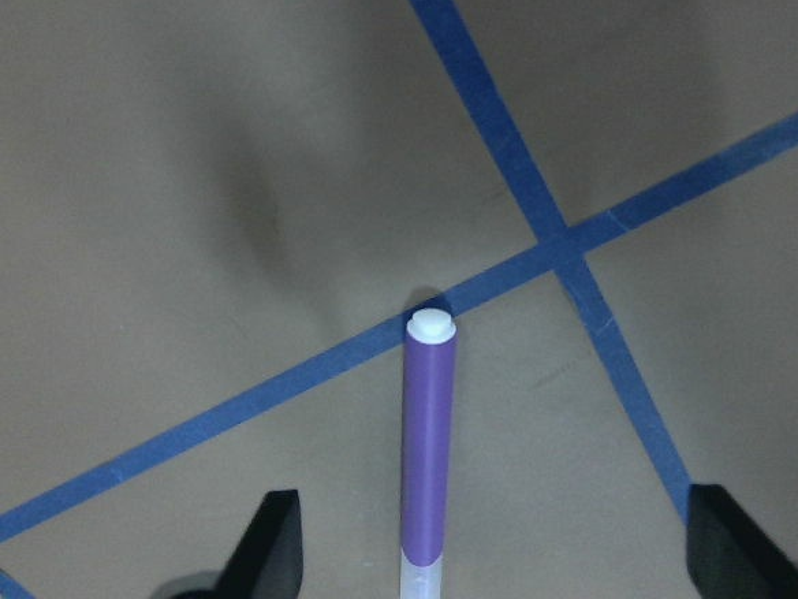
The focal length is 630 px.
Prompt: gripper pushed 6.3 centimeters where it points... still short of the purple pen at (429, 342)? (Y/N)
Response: N

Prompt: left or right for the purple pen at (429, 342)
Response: It's left for the purple pen at (429, 342).

